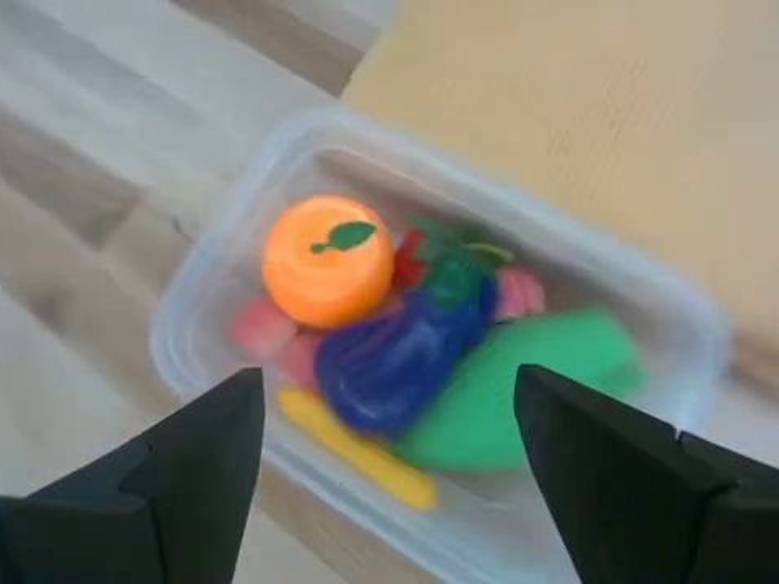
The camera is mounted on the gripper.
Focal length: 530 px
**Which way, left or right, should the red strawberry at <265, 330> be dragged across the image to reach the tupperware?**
right

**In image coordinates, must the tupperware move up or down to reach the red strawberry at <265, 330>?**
up

